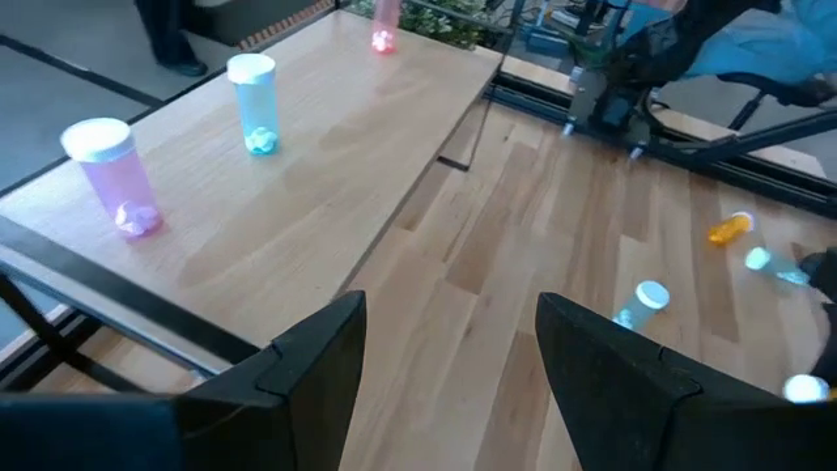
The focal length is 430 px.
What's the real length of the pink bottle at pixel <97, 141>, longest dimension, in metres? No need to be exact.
0.06
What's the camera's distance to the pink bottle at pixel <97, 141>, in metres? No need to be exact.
0.19
